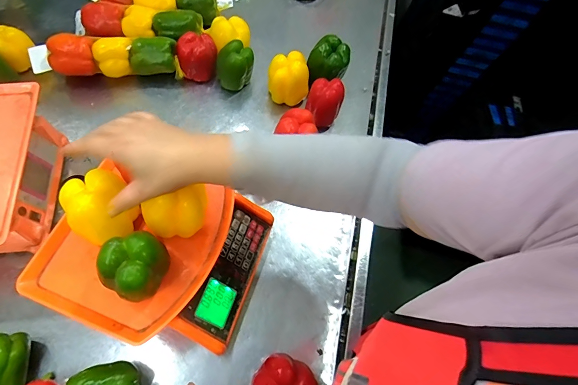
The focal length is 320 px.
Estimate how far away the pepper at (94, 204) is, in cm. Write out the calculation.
Edge pixels: (92, 169), (123, 236)
True span ≈ 9.5 cm
Apparent span = √((123 - 92)² + (236 - 169)²) = 74 px
Distance = focal length · true span / apparent span = 320 · 9.5 / 74 = 41.1 cm
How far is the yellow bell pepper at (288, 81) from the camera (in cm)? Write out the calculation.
Edge pixels: (292, 50), (292, 106)
True span ≈ 12.4 cm
Apparent span = 106 - 50 = 56 px
Distance = focal length · true span / apparent span = 320 · 12.4 / 56 = 70.9 cm
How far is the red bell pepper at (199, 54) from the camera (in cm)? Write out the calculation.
Edge pixels: (196, 33), (196, 82)
True span ≈ 11.0 cm
Apparent span = 82 - 33 = 49 px
Distance = focal length · true span / apparent span = 320 · 11.0 / 49 = 71.8 cm
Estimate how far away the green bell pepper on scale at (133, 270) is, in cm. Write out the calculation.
Edge pixels: (96, 265), (169, 265)
True span ≈ 8.7 cm
Apparent span = 169 - 96 = 73 px
Distance = focal length · true span / apparent span = 320 · 8.7 / 73 = 38.1 cm
